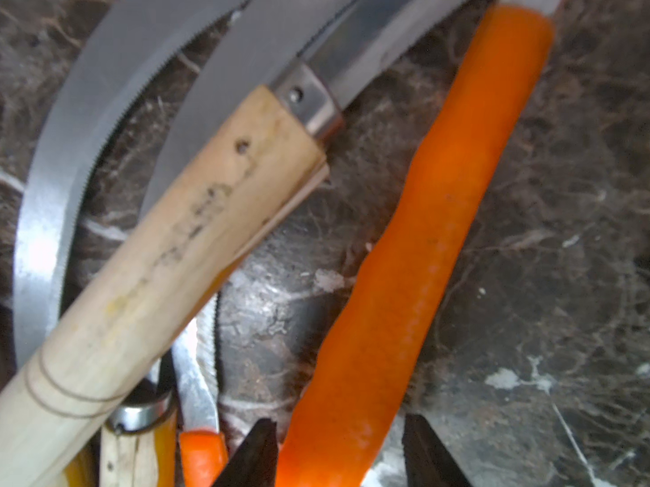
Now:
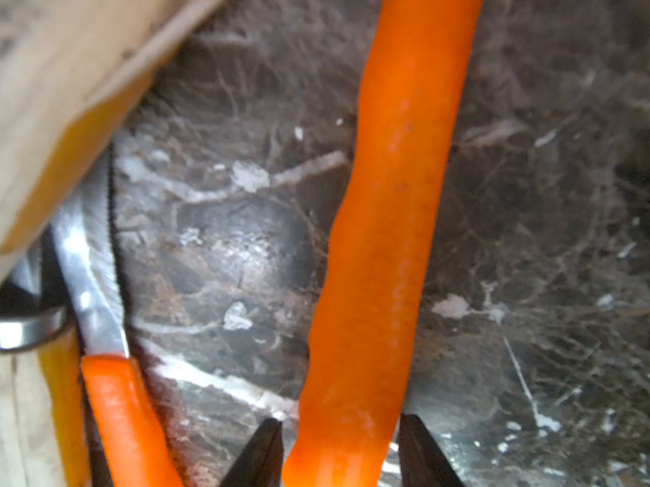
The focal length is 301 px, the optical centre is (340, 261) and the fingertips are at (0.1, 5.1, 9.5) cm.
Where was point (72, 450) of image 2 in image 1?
out of view
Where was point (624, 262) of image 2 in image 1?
out of view
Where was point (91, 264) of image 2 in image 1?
[197, 354]
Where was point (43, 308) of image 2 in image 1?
[158, 394]
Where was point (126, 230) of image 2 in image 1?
[226, 325]
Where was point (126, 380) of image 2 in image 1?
[216, 453]
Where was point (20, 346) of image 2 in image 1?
[141, 427]
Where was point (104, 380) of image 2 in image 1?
[199, 455]
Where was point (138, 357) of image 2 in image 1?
[224, 431]
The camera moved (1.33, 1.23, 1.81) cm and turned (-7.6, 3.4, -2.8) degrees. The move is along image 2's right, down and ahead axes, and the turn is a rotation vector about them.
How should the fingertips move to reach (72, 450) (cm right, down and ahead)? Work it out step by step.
Same point in image 1: out of view, so can't triangulate
Depth ~ 9.9 cm
Right of the camera ~ -8.8 cm
Down from the camera ~ 5.8 cm
Offset = (right, down, depth) - fingertips = (-8.8, 5.8, 9.9) - (0.1, 5.1, 9.5) = (-8.9, 0.7, 0.4) cm
Between the fingers? no
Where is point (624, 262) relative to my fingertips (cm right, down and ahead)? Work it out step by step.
Same point in image 1: out of view, so can't triangulate
Depth ~ 7.8 cm
Right of the camera = (x - centre x) * depth / focal length = (624 - 340) * 7.8 / 301 = 7.4 cm
Down from the camera = (y - centre y) * depth / focal length = (262 - 261) * 7.8 / 301 = 0.0 cm
Offset = (right, down, depth) - fingertips = (7.4, 0.0, 7.8) - (0.1, 5.1, 9.5) = (7.3, -5.1, -1.7) cm
Between the fingers? no
